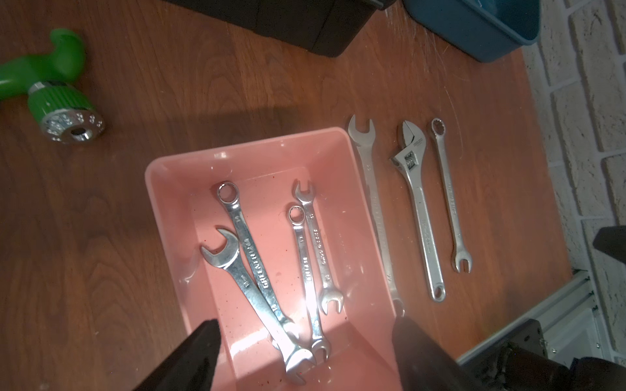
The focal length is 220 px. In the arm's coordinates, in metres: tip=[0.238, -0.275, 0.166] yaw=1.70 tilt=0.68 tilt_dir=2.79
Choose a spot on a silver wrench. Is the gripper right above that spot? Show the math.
Silver wrench: at (407, 160)
Spot straight below the gripper: (261, 265)
Error right in the image: about 0.204 m
Error up in the image: about 0.126 m
Image right, in the arm's axes = (cos(yaw), sin(yaw)) = (cos(1.70), sin(1.70)) = (-0.129, 0.992)
Image up, in the arm's axes = (-sin(yaw), cos(yaw)) = (-0.992, -0.129)
Move = error right * image right + error up * image up = 0.204 * (-0.129, 0.992) + 0.126 * (-0.992, -0.129) = (-0.151, 0.186) m
New position = tip + move = (0.238, -0.275) + (-0.151, 0.186) = (0.087, -0.089) m
Length of the move = sqrt((-0.151)^2 + 0.186^2) = 0.240 m
Lined up (within 0.02 m)? 0.240 >= 0.02, so no
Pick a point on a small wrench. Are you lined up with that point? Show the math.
Small wrench: at (320, 344)
Spot straight below the gripper: (261, 265)
Error right in the image: about 0.070 m
Error up in the image: about -0.086 m
Image right, in the arm's axes = (cos(yaw), sin(yaw)) = (cos(1.70), sin(1.70)) = (-0.129, 0.992)
Image up, in the arm's axes = (-sin(yaw), cos(yaw)) = (-0.992, -0.129)
Move = error right * image right + error up * image up = 0.070 * (-0.129, 0.992) + (-0.086) * (-0.992, -0.129) = (0.076, 0.081) m
New position = tip + move = (0.238, -0.275) + (0.076, 0.081) = (0.314, -0.194) m
Length of the move = sqrt(0.076^2 + 0.081^2) = 0.111 m
Lined up (within 0.02 m)? 0.111 >= 0.02, so no
